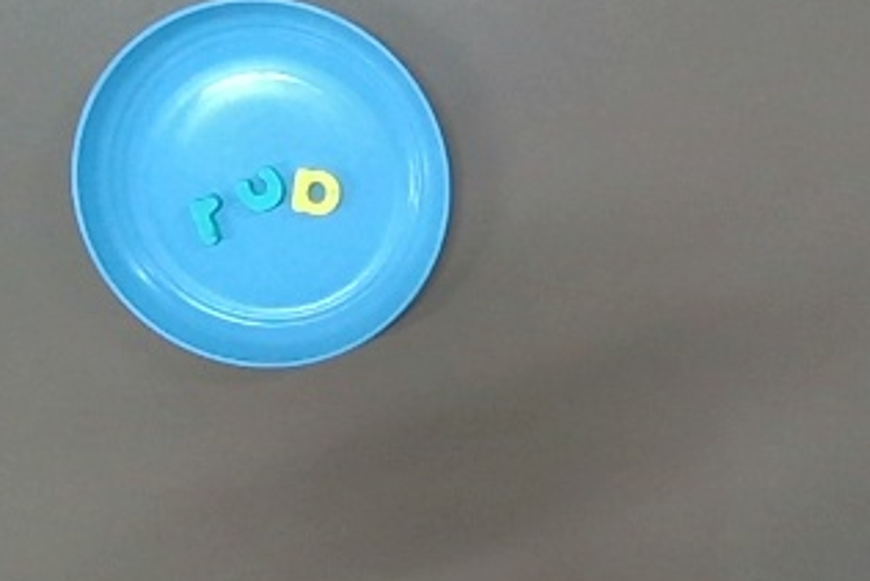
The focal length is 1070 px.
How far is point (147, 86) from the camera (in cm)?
55.9
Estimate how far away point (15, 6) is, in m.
0.555
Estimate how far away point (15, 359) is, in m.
0.605
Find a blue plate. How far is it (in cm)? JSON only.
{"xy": [260, 152], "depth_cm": 57.7}
